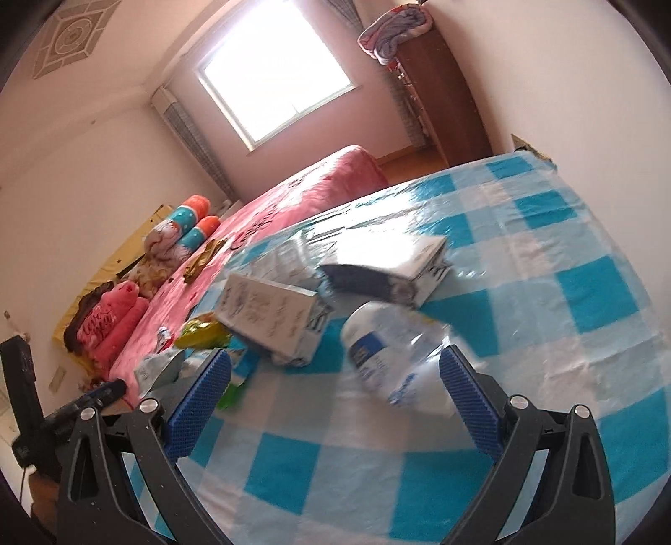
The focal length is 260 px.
Could you figure out which of point (194, 225) and point (383, 340) is farther away?
Answer:
point (194, 225)
What's the depth to point (412, 297), in metres?
Answer:
0.18
Along the viewing direction, how far away is point (309, 118), in metres?
Answer:
2.32
From this vantage point, how far off is point (226, 193), in metres?
Answer:
3.00
Work out how far point (213, 83) is from the camera's viewpoint. (in metres)
Answer:
2.19
From point (412, 297), how far is point (194, 225), in metres?
Answer:
2.37
Find the real distance, not the image one, between point (213, 83) and point (382, 124). (in metres)
Answer:
2.12
